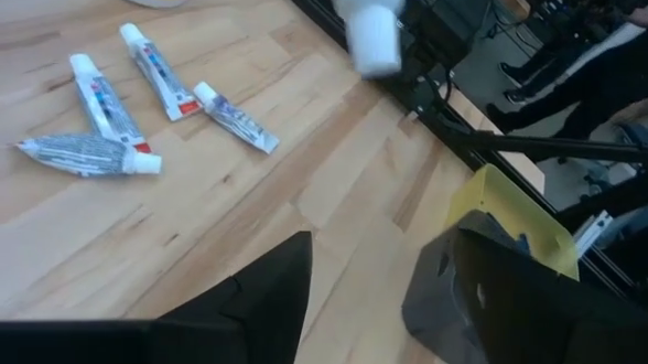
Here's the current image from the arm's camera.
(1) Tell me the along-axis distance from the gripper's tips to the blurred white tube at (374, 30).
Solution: 31 millimetres
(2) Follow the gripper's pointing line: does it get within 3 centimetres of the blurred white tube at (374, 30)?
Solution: No
